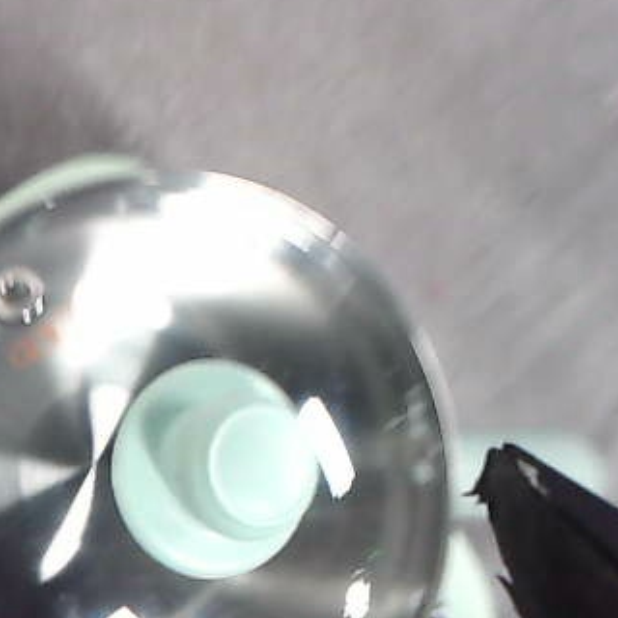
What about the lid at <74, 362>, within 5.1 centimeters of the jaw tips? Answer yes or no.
No

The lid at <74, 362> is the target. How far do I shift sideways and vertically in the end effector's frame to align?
3.6 centimeters left; 2.5 centimeters down

